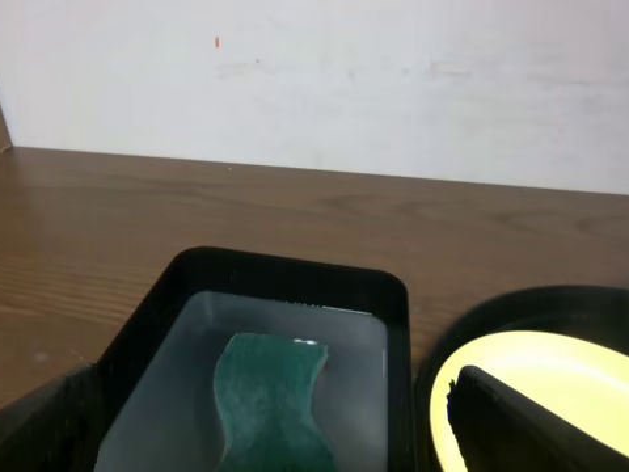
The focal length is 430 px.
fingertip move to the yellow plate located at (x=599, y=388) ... Right 8.6in, then down 5.7in, then forward 5.6in.
